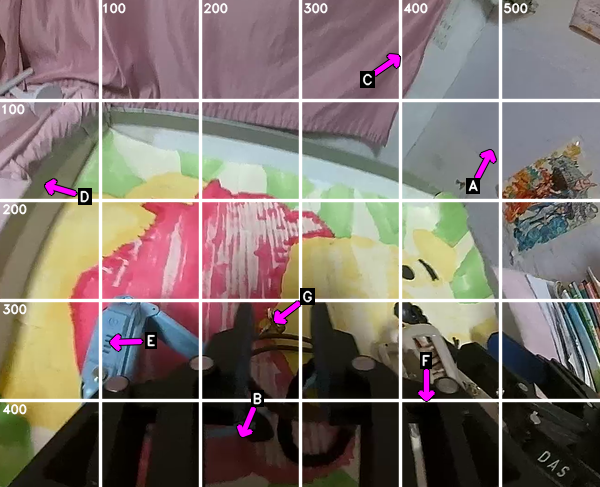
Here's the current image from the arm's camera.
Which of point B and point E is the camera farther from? Point B
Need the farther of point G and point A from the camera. Point A
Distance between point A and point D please 1.148 meters
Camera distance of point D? 0.118 meters
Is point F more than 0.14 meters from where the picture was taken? No
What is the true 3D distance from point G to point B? 0.065 meters
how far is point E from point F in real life 0.100 meters
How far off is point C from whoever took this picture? 0.871 meters
